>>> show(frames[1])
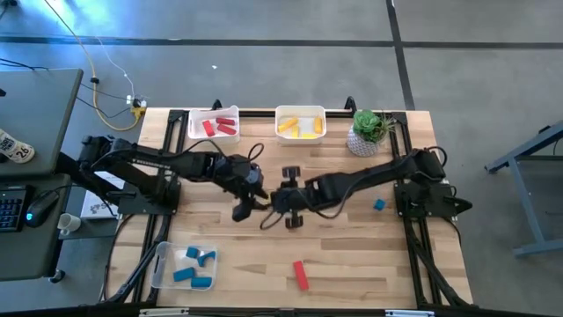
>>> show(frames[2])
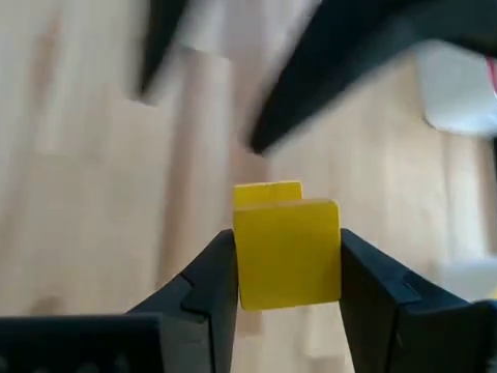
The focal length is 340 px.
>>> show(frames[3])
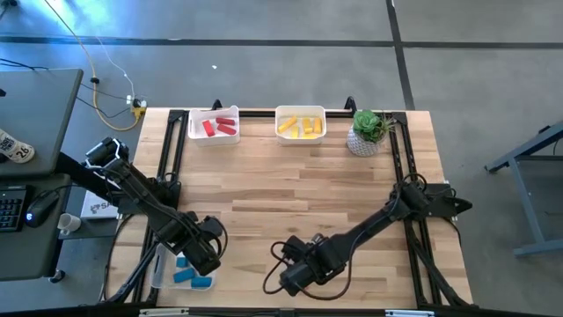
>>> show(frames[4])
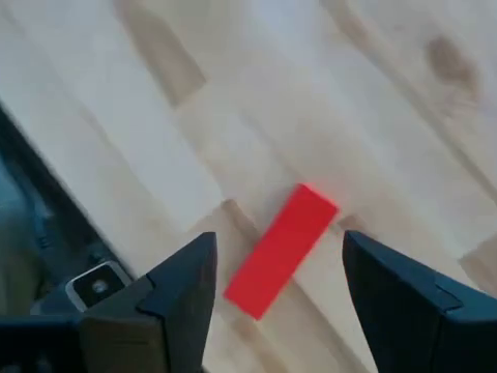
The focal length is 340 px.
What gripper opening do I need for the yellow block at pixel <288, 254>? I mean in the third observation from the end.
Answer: 2.8 cm
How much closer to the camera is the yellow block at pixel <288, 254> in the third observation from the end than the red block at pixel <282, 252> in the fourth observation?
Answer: 12.0 cm
